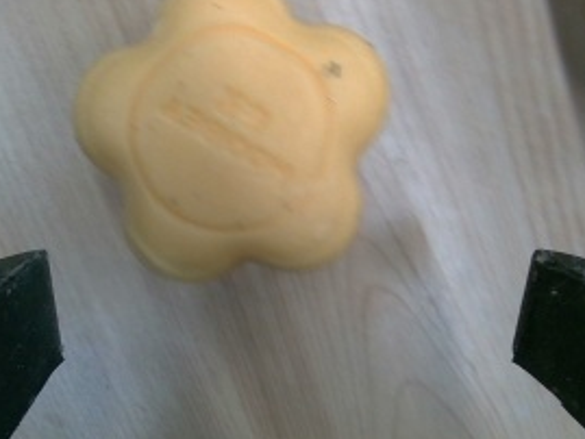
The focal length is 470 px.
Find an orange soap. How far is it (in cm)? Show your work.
Pixel: (231, 133)
Endpoints: (79, 135), (375, 135)
Apparent size = 375 - 79 = 296 px
Real size ≈ 5.9 cm
Distance from the camera = focal length · real size / apparent size = 470 · 5.9 / 296 = 9.4 cm
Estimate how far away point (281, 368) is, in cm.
13.2
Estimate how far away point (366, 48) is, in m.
0.09
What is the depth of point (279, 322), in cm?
13.0
